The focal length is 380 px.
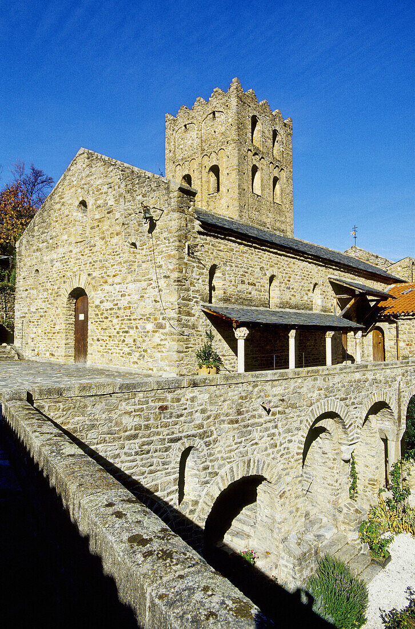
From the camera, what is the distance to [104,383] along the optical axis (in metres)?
6.41

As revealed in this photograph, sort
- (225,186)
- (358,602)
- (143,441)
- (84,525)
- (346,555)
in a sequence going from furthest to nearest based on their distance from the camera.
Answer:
(225,186), (346,555), (358,602), (143,441), (84,525)

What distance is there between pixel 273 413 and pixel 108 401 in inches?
172

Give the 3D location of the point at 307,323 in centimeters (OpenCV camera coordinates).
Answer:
(312, 28, 1172)

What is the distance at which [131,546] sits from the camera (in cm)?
198

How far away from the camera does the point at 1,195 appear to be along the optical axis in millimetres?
24859

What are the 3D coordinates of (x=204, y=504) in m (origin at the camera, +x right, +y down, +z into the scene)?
(-0.05, 3.88, 7.72)

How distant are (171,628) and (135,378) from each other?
7622mm

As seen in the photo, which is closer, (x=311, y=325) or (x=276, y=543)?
(x=276, y=543)

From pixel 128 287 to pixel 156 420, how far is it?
4949 millimetres

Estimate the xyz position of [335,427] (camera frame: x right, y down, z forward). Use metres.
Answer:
(3.97, 3.49, 11.66)

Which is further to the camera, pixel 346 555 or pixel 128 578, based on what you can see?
pixel 346 555

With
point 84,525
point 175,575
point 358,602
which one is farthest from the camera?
point 358,602

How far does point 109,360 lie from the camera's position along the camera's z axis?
11.6 meters

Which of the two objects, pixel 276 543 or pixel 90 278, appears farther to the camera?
pixel 90 278

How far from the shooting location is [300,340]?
14750 millimetres

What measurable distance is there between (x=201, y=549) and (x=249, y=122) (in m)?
24.4

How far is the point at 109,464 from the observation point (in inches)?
252

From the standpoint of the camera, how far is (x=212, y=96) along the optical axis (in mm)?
24797

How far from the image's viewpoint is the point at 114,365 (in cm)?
1140

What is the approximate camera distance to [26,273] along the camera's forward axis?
15727 millimetres

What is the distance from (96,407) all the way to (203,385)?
2.32 metres

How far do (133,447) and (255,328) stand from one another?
257 inches
